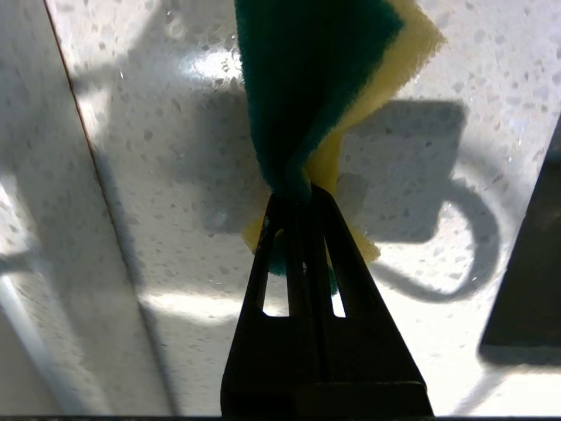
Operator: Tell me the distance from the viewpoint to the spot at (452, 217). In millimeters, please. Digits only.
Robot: 143
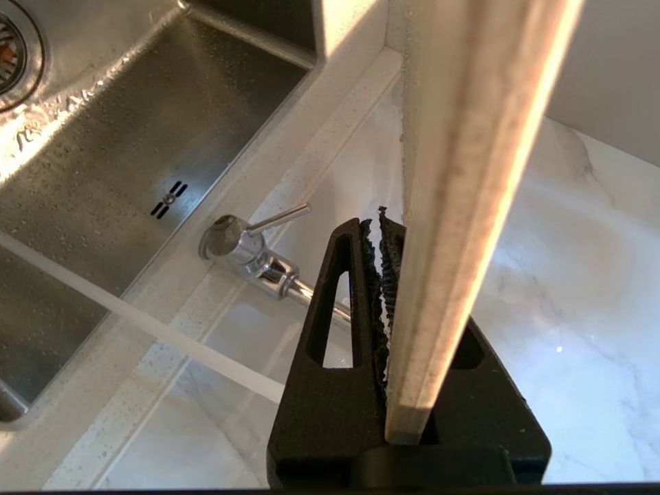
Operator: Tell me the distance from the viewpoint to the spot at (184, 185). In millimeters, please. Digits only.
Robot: 525
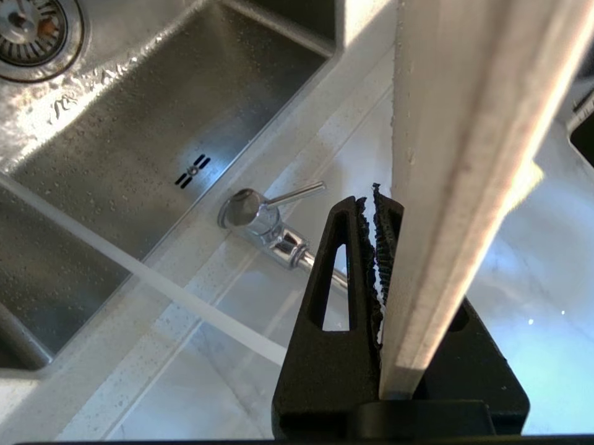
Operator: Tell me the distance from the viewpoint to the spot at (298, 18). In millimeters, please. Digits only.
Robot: 560
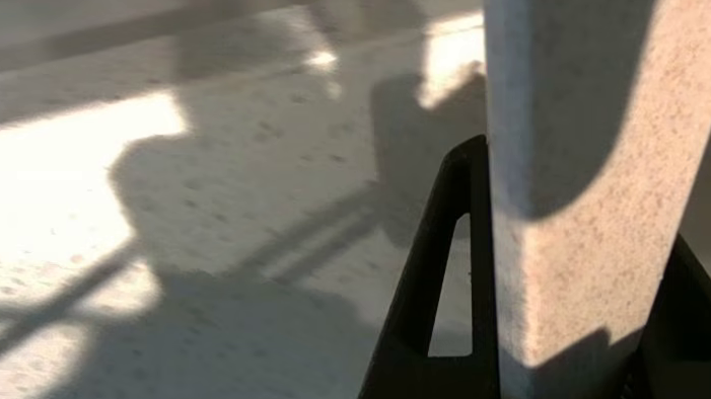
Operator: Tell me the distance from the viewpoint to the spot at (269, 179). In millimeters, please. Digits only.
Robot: 187
